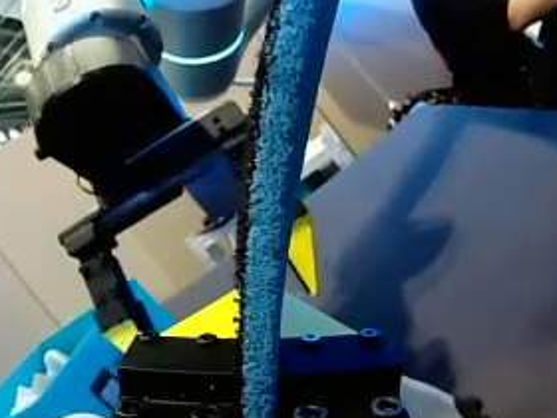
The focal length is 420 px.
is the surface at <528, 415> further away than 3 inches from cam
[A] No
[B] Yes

B

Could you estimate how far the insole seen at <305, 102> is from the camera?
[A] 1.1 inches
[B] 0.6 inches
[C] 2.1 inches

C

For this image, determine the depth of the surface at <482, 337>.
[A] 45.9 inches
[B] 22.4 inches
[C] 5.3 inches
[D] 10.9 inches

D

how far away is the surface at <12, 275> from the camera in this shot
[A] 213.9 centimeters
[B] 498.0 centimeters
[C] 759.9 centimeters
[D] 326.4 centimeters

A

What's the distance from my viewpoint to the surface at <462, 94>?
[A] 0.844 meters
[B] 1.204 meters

B

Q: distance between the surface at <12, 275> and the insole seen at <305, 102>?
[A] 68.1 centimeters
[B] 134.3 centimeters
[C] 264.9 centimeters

C

